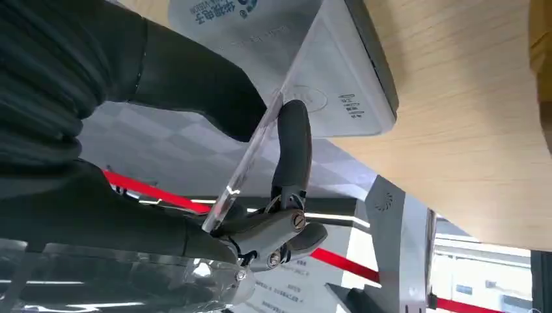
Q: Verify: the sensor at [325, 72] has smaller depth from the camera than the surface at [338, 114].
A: yes
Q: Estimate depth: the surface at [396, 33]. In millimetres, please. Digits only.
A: 139
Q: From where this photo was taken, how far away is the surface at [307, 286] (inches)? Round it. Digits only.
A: 126
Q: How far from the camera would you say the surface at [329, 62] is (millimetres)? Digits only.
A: 133
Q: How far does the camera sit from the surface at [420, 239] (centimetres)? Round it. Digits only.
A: 120
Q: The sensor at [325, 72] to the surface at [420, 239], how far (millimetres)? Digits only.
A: 1280
